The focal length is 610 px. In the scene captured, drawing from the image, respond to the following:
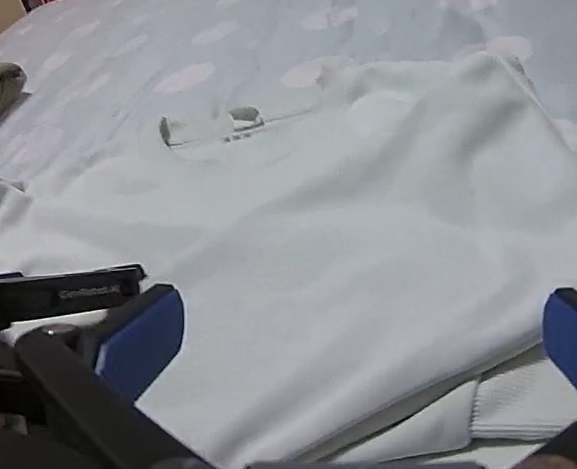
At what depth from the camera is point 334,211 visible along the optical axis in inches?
14.32

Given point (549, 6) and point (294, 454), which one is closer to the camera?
point (294, 454)

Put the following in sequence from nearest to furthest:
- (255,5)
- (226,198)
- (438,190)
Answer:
1. (438,190)
2. (226,198)
3. (255,5)

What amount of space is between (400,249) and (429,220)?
0.03m

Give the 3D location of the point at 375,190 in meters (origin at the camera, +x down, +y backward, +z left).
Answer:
(-0.026, -0.363, -0.051)

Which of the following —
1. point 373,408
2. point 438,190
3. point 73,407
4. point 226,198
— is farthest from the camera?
point 226,198

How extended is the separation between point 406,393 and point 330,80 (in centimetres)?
32.7

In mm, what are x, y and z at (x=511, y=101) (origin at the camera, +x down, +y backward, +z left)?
(-79, -354, -135)

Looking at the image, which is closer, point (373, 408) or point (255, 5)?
point (373, 408)

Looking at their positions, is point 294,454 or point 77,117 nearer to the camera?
point 294,454

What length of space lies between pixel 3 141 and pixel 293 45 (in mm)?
390

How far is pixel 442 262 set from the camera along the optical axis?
0.30 m

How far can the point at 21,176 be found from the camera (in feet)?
2.01

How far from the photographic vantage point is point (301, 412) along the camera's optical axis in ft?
0.82

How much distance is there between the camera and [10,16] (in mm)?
2625

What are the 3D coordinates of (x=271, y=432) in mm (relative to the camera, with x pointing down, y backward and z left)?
(82, -247, 8)

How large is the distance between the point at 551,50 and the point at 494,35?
0.238 ft

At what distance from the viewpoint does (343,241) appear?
1.112 feet

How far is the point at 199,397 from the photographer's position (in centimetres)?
28.1

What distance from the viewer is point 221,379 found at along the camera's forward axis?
287 mm

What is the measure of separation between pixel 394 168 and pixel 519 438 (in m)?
0.19

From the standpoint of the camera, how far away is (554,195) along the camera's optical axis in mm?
294

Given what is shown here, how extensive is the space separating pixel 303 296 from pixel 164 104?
15.27 inches
